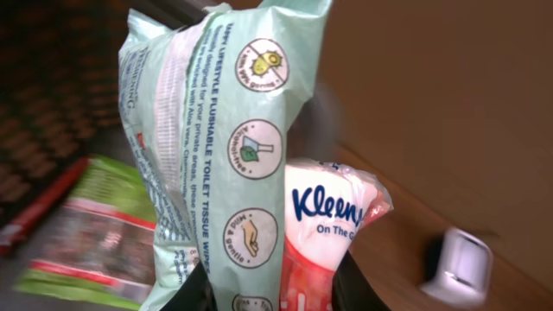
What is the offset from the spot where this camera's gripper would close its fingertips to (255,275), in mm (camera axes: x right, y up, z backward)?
(-5, 4, 24)

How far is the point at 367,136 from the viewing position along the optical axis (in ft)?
1.93

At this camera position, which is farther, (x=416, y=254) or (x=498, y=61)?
(x=416, y=254)

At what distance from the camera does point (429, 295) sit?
1.784ft

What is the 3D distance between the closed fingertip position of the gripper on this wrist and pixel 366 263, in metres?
0.49

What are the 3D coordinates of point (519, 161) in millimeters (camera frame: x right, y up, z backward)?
(417, -10, -476)

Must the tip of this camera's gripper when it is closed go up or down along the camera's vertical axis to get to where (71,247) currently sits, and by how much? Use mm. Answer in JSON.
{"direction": "down", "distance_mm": 74}

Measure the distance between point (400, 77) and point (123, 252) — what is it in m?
0.48

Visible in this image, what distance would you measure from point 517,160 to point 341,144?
1.030 feet

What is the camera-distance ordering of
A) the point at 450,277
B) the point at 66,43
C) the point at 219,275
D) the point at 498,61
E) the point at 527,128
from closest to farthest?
the point at 219,275 → the point at 66,43 → the point at 498,61 → the point at 527,128 → the point at 450,277

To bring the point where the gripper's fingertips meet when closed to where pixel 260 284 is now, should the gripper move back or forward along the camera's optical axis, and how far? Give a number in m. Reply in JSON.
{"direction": "back", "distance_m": 0.024}

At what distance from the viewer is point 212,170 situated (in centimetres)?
7.3

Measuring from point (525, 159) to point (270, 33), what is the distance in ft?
1.91

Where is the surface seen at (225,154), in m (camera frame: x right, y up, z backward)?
(-0.013, 0.001, -0.072)

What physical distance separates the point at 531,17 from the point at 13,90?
56.9 centimetres

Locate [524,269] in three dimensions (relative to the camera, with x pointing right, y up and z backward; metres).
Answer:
(0.595, -0.272, -0.669)

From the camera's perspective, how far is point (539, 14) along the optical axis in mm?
333

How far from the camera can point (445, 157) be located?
539mm

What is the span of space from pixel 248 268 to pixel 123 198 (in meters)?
0.35

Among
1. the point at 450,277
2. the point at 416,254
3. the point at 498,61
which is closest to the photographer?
the point at 498,61

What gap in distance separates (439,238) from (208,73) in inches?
24.89

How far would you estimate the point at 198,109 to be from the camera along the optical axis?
2.96 inches

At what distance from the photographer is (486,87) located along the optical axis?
1.365 feet

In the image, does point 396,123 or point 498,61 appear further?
point 396,123

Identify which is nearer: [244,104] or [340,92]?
[244,104]

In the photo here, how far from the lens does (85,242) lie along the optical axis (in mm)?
332

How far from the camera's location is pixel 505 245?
25.18 inches
